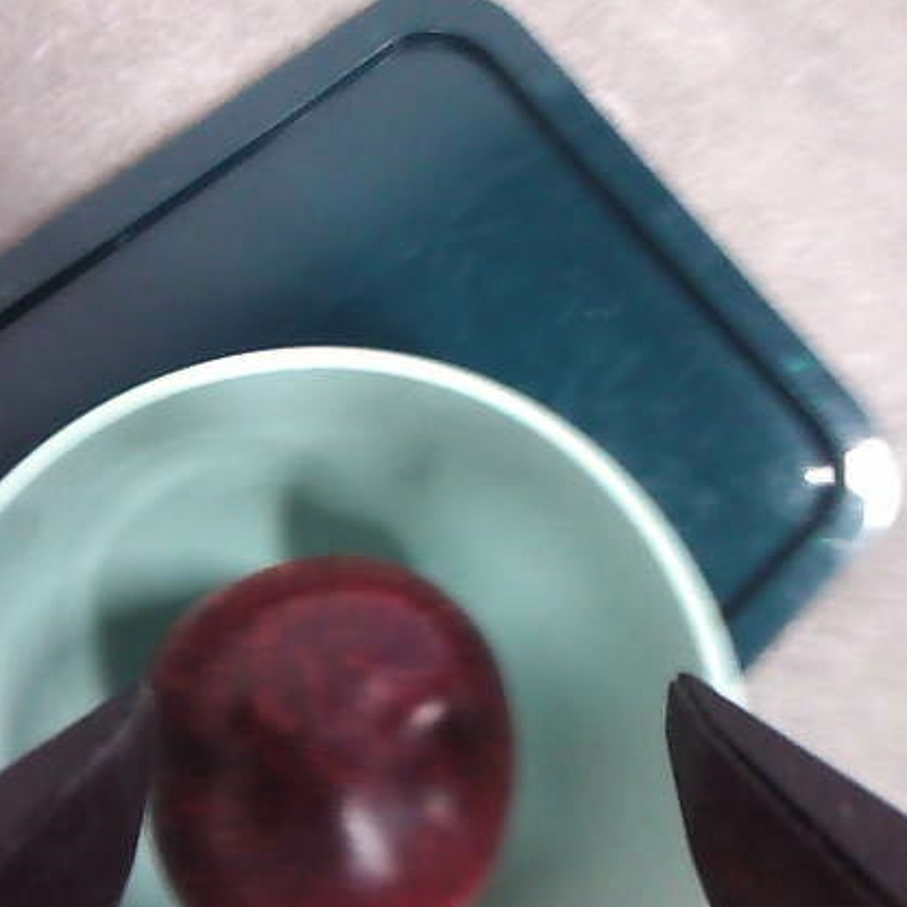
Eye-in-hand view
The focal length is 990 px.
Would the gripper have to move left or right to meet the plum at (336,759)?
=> Left.
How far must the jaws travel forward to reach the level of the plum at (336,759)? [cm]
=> About 1.1 centimetres.
